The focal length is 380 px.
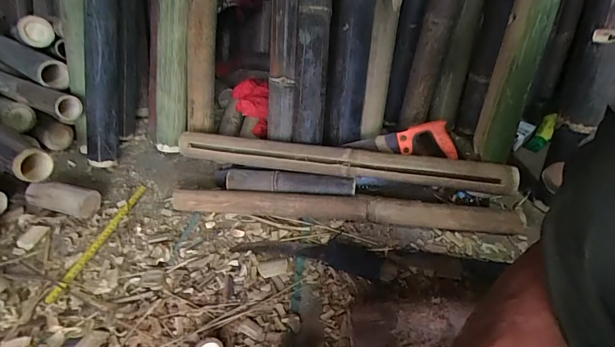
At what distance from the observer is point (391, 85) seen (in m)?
0.847

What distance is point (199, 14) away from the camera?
31.11 inches

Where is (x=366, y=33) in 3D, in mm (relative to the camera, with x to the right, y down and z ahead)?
(122, -290, 781)

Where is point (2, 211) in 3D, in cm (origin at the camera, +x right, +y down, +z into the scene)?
(-64.0, 8.0, 78.8)

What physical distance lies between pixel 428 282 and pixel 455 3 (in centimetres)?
54.5

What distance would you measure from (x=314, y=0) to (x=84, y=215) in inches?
24.90

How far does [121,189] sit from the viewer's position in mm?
848

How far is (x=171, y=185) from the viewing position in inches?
32.86

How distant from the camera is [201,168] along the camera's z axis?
859 mm

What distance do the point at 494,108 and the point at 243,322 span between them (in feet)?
1.853

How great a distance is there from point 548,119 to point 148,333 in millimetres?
895

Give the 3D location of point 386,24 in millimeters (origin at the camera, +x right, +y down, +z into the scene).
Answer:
(161, -304, 766)

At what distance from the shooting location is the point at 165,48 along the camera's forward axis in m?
0.815

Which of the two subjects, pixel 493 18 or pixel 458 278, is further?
pixel 493 18

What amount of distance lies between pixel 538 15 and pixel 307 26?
0.388 meters

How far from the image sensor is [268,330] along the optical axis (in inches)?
22.69

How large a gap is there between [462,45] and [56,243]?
3.024 ft

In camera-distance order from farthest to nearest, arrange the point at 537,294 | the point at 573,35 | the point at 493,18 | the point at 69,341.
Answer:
the point at 573,35 → the point at 493,18 → the point at 69,341 → the point at 537,294

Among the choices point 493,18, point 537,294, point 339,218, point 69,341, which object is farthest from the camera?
point 493,18

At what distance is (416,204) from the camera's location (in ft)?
2.225

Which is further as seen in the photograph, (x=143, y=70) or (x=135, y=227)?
(x=143, y=70)

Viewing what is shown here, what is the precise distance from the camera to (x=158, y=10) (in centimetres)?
82.6

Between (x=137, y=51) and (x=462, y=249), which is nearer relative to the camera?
(x=462, y=249)
